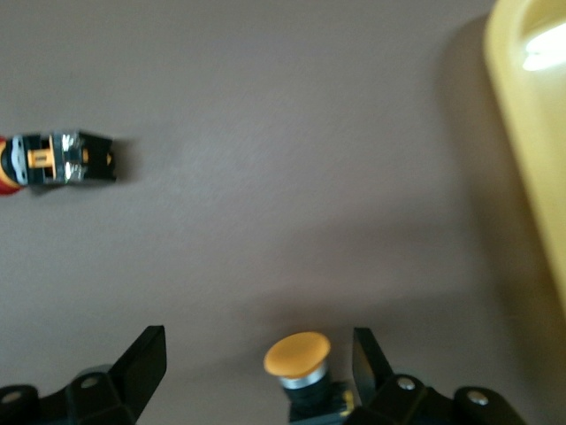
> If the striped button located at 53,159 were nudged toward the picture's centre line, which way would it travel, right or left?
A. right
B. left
A. right
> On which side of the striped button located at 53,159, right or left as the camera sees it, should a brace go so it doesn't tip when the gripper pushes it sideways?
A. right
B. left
B. left
